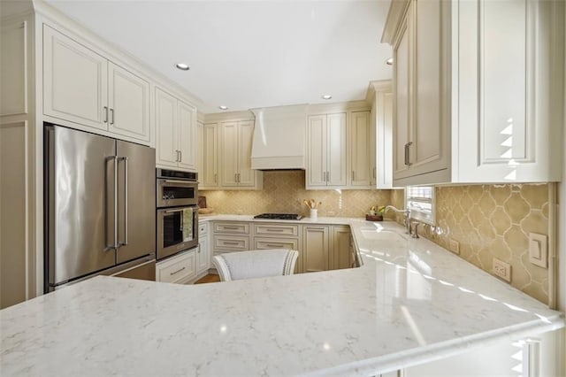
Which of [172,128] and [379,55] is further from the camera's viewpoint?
[172,128]

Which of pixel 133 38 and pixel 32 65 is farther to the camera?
pixel 133 38

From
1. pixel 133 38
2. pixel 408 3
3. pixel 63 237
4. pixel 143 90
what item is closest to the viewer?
pixel 408 3

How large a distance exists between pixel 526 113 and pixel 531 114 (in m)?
0.01

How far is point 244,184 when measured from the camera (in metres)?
3.69

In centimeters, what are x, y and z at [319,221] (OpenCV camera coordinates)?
(51, 46, 316)

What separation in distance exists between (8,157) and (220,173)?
2.43m

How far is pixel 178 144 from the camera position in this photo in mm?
2727

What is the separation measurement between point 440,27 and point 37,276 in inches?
99.8

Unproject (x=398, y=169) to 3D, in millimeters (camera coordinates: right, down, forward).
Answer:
(733, -121, 1433)

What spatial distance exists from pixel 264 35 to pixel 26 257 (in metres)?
2.26

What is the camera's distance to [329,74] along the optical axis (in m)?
2.41

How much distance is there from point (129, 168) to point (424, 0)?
2336 mm

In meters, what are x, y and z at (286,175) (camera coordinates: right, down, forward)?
(0.07, -0.22, 3.80)

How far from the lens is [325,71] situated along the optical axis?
2.33 meters

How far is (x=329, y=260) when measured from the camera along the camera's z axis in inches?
121

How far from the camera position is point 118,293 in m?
0.88

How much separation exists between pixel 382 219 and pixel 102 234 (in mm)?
3156

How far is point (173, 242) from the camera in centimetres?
262

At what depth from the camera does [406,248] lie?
1.64m

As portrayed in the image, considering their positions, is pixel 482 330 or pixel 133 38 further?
pixel 133 38

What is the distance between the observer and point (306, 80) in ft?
8.38

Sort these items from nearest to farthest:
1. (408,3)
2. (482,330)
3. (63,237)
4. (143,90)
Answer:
(482,330) → (408,3) → (63,237) → (143,90)
